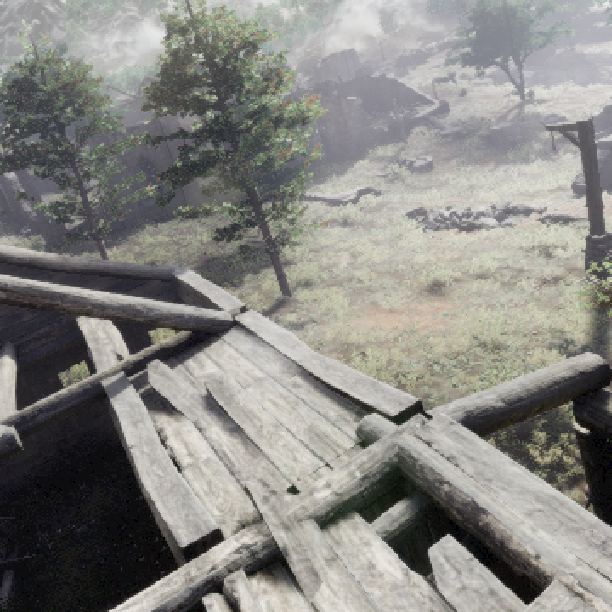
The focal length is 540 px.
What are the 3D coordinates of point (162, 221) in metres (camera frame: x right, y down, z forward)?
(-9.34, -5.51, 33.94)

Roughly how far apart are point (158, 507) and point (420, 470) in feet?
8.62

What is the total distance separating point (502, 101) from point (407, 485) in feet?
163

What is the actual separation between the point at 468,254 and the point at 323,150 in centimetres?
2387

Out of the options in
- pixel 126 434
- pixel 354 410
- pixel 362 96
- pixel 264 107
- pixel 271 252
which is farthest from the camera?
pixel 362 96

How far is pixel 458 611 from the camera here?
4.21m

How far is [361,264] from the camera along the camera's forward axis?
73.0ft

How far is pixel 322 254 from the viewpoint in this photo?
79.7 feet

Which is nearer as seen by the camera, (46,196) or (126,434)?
(126,434)

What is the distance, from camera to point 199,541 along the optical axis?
5150 mm

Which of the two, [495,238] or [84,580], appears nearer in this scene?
[84,580]

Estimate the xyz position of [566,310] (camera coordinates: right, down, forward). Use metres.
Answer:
(7.21, 0.02, 16.29)

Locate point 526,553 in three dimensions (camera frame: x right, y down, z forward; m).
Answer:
(1.55, 1.75, 4.32)

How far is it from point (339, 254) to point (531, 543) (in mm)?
19768

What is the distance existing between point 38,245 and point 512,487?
31.4 m

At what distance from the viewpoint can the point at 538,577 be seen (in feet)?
13.8

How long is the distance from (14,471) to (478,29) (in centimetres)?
4797

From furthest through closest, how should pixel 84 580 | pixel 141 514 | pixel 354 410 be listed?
pixel 141 514
pixel 84 580
pixel 354 410

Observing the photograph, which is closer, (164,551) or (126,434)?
(126,434)

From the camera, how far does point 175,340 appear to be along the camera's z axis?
30.7ft

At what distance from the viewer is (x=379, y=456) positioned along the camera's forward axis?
5.53 meters

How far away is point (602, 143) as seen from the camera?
93.2 ft

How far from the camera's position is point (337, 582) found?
467cm
